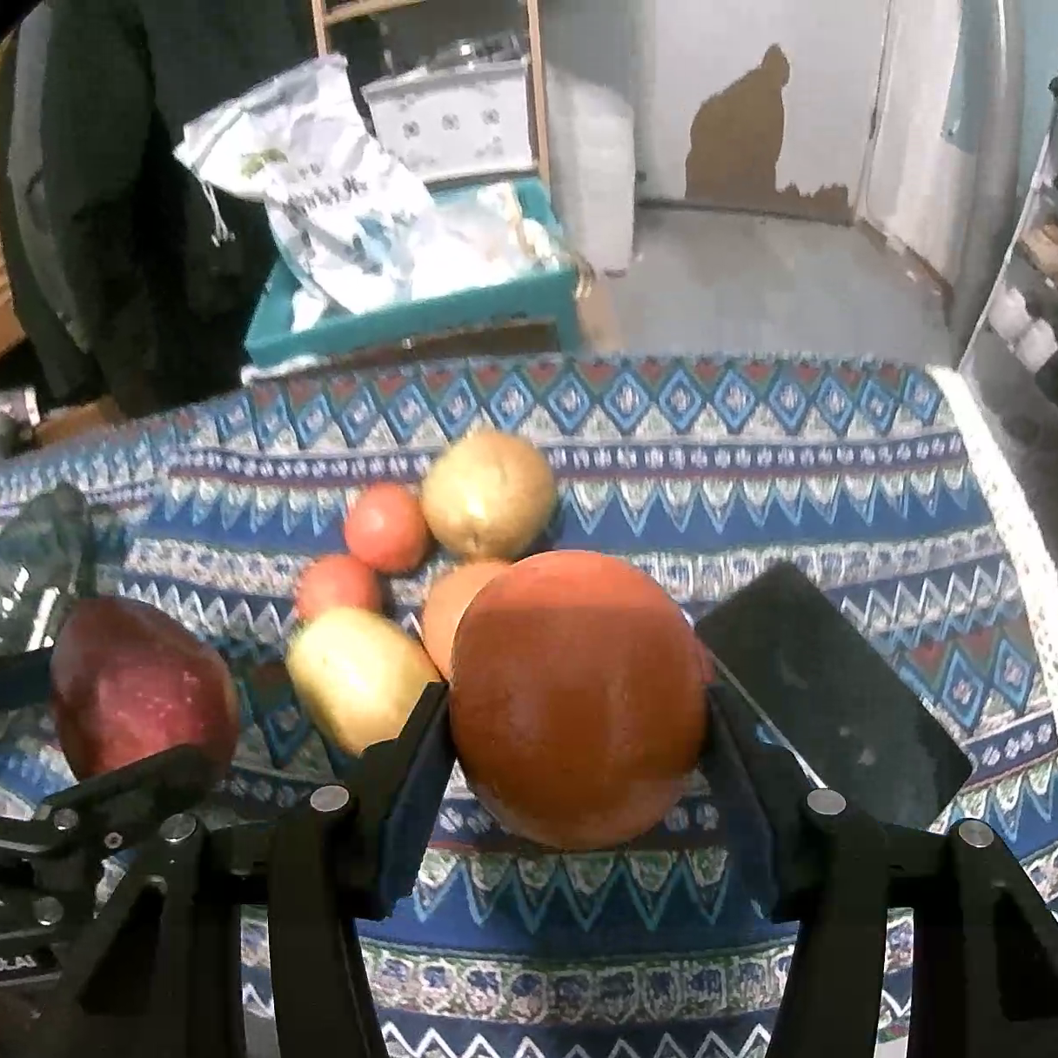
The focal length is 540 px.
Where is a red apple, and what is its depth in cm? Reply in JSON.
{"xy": [134, 685], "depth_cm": 10.5}
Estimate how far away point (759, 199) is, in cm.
131.5
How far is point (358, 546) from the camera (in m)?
0.261
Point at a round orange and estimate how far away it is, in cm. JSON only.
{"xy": [579, 708], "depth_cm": 9.1}
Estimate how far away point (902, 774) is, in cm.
20.9
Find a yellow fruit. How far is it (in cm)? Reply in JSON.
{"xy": [357, 673], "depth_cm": 18.5}
